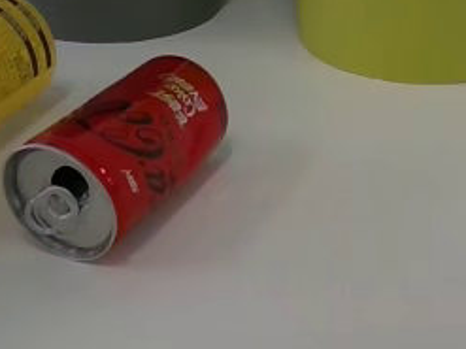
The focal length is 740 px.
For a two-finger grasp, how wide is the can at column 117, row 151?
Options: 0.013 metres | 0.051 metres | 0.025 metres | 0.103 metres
0.051 metres
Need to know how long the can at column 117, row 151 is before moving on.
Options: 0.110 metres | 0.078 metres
0.110 metres
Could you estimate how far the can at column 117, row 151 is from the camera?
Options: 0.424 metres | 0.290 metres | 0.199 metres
0.290 metres
